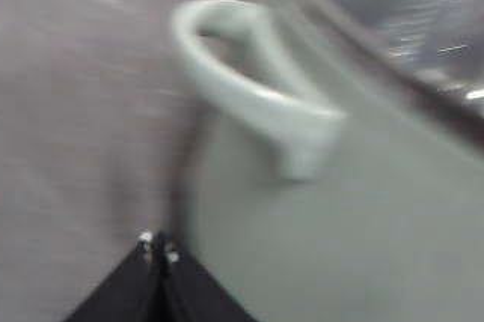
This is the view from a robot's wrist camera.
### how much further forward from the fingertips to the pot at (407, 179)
39mm.

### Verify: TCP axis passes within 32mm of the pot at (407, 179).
No.

